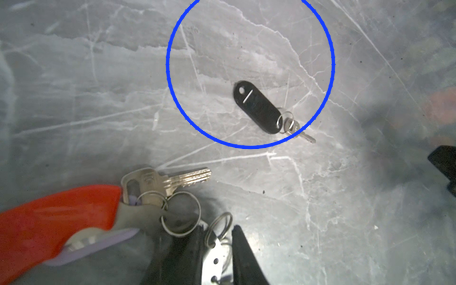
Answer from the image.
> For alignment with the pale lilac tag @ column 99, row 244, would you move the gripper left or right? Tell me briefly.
Left, I think.
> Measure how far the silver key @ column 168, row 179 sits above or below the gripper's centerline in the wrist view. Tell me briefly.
2.5 centimeters up.
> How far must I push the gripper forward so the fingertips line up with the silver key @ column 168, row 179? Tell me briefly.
1.9 centimeters along the approach axis.
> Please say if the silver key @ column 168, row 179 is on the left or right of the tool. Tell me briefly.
Left, judging by the image.
